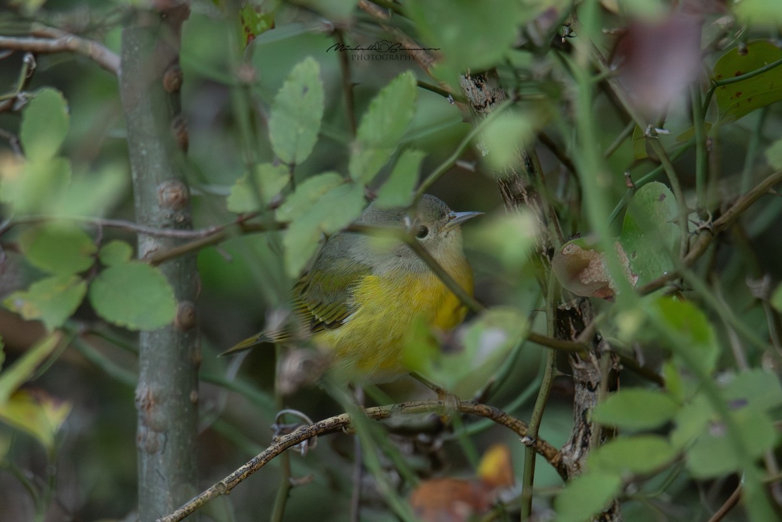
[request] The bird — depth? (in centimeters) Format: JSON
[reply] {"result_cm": 43.6}
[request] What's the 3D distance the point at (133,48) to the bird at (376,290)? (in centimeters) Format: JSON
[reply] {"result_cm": 13.6}
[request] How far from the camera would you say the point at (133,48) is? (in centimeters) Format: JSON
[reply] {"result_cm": 34.0}
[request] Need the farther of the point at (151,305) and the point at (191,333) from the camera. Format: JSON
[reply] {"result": "point at (191,333)"}
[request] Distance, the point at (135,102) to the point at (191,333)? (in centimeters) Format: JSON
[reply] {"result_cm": 6.7}
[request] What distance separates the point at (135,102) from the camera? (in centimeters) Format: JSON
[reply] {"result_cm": 34.4}
